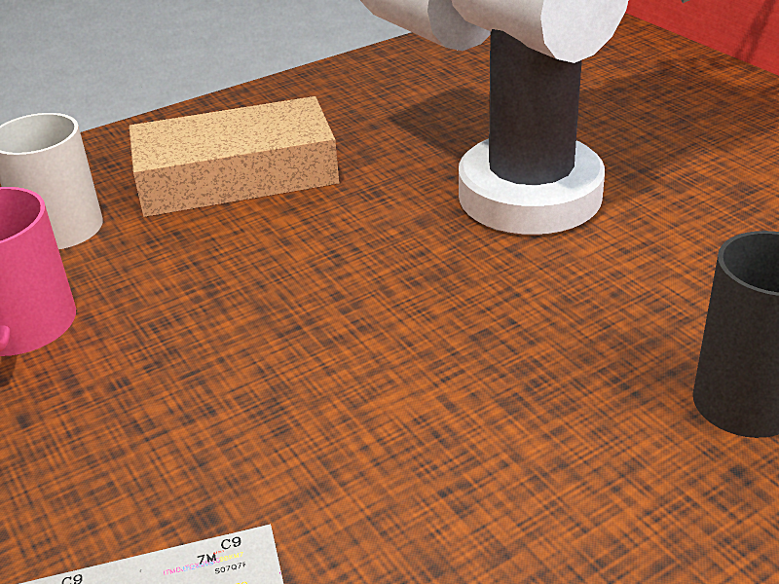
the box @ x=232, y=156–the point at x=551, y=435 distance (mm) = 387
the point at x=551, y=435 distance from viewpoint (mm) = 633
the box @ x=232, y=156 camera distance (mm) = 855
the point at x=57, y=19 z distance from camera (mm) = 3127
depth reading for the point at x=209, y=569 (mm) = 361
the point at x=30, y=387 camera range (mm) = 695
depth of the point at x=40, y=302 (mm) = 714
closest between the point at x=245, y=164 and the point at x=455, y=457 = point at x=455, y=457
